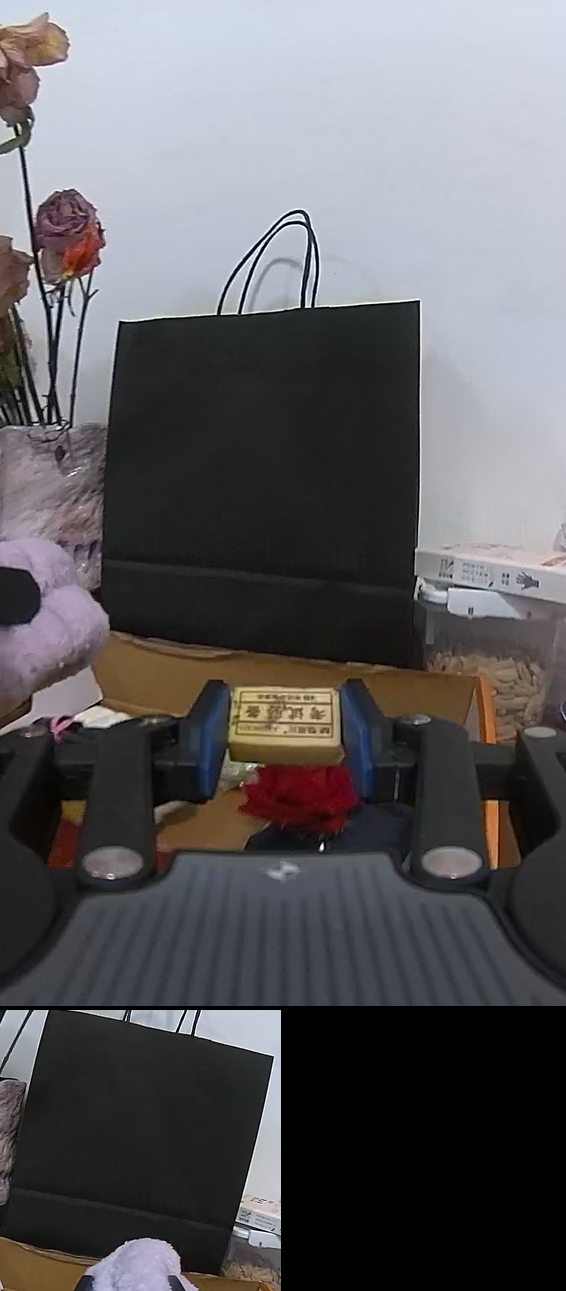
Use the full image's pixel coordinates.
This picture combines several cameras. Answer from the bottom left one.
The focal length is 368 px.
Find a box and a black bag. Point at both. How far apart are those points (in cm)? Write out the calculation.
Box: at (34, 1260), depth ≈ 38.9 cm
Black bag: at (140, 1142), depth ≈ 38.2 cm
Offset in the image plane ≈ 17.2 cm
Depth offset = 38.9 − 38.2 = 0.7 cm
Distance = √(offset in the image plane² + depth offset²) = √(17.2² + 0.7²) = 17.2 cm
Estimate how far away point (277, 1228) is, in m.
0.41
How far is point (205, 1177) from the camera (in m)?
0.39
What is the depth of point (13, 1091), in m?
0.37
